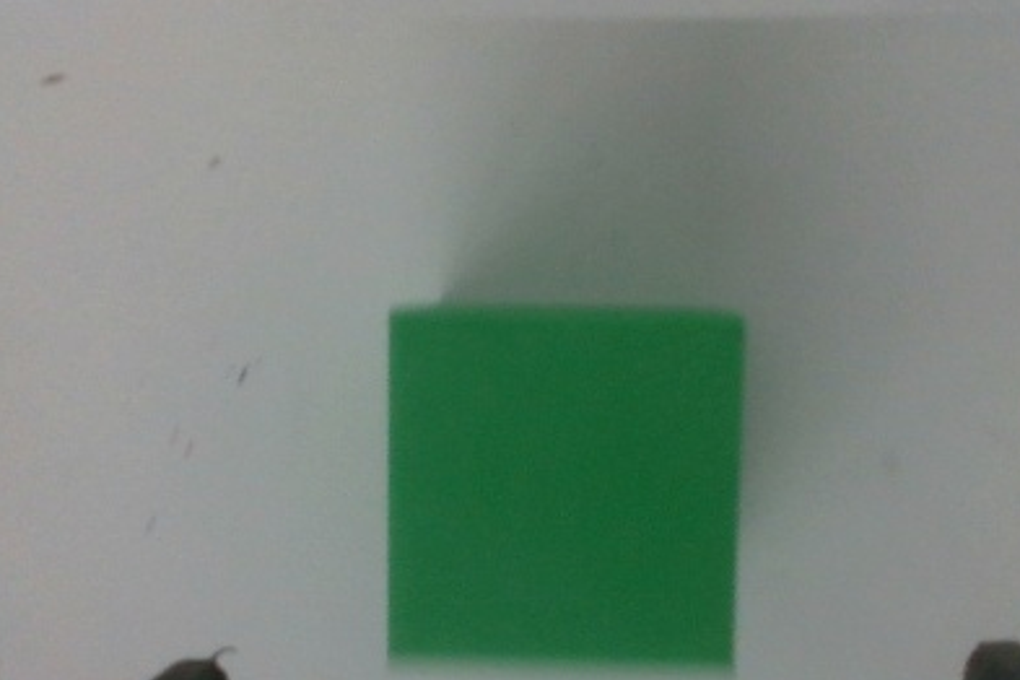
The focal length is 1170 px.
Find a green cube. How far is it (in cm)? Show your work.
Pixel: (564, 406)
Edges: (559, 659), (567, 306)
Size in pixels = √((567 − 559)² + (659 − 306)²) = 353 px
Physical size ≈ 4.8 cm
Depth = focal length × physical size / size in pixels = 1170 × 4.8 / 353 = 15.9 cm
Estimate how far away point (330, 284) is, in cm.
20.7
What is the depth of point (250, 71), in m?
0.203
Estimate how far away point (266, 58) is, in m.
0.202
